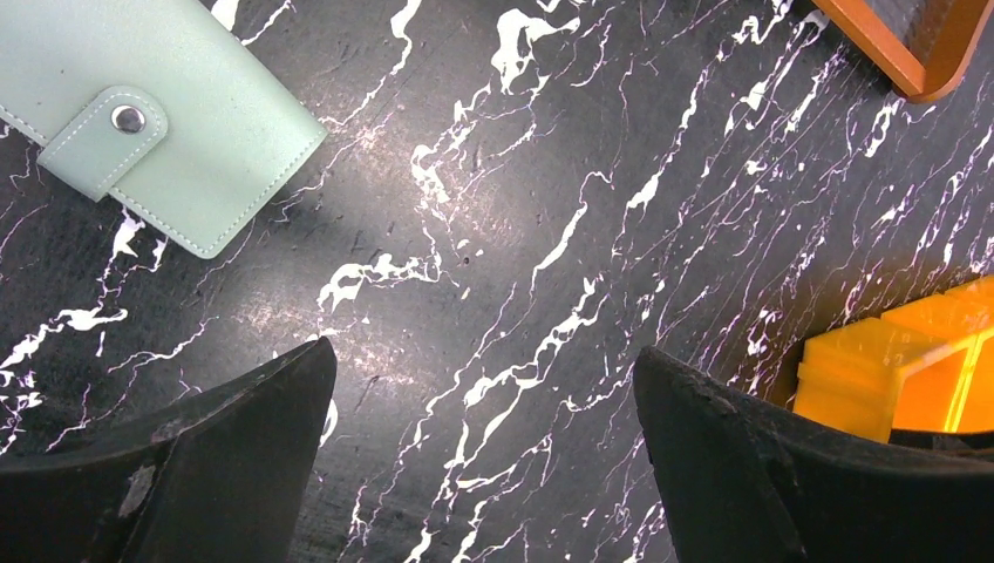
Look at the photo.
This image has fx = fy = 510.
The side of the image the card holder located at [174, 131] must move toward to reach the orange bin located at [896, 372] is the right.
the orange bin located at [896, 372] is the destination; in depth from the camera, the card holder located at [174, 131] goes farther
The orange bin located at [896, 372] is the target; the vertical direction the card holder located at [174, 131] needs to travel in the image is down.
